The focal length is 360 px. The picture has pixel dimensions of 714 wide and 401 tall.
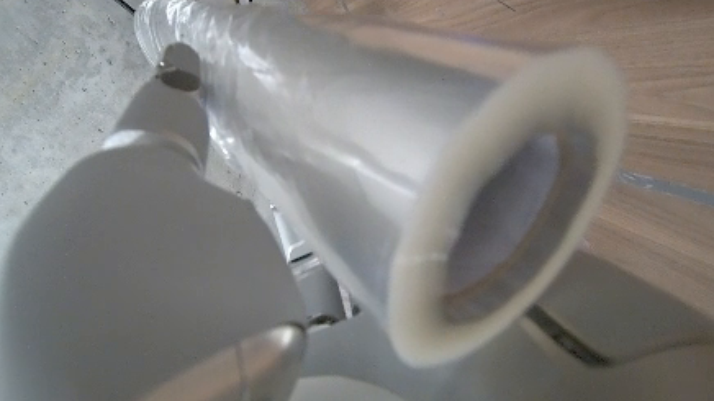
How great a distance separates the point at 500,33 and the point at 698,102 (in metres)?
0.169

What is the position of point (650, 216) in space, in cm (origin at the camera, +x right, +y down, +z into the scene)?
(30.1, 1.7, 41.3)

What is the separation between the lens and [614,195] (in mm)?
436

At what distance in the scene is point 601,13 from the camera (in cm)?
28.7

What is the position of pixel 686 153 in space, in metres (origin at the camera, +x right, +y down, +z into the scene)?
(0.258, -0.034, 0.320)

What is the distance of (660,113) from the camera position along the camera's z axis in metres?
0.310

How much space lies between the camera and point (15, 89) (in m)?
0.690

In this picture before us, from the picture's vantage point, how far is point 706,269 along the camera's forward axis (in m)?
0.404

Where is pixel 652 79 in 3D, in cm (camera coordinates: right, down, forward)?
(21.3, -8.1, 29.5)

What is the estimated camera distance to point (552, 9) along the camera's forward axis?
31.7 cm

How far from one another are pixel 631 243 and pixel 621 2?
1.021 ft

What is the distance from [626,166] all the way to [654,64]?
12.6cm

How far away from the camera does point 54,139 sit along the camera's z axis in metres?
0.738

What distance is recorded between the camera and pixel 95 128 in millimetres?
761

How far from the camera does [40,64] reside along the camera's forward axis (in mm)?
694
